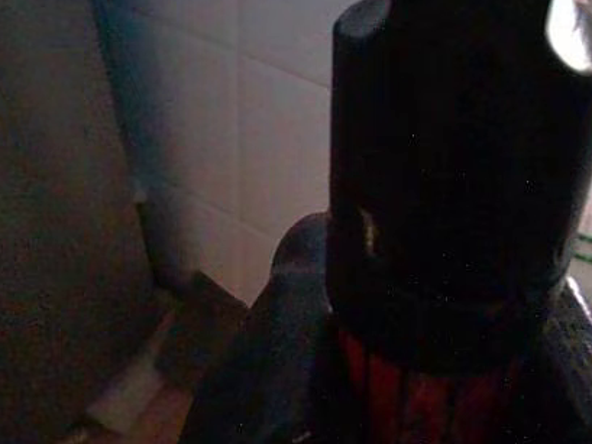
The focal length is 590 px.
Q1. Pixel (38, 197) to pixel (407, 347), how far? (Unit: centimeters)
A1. Around 58.4 cm.

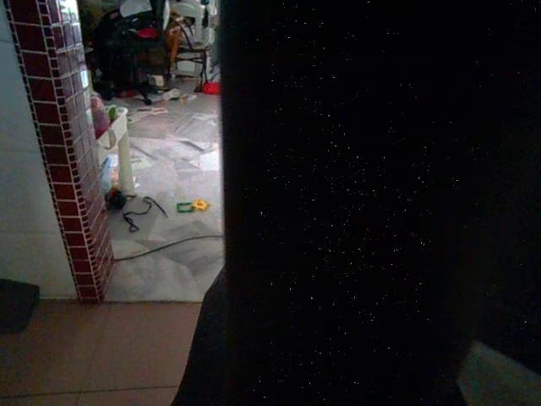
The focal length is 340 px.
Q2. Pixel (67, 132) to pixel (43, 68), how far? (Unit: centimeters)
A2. Around 14.1 cm.

